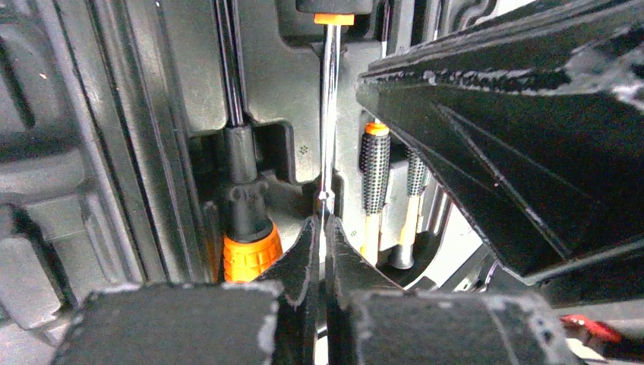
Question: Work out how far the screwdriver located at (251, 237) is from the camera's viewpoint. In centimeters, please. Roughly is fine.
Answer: 12

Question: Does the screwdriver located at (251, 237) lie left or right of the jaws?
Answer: left

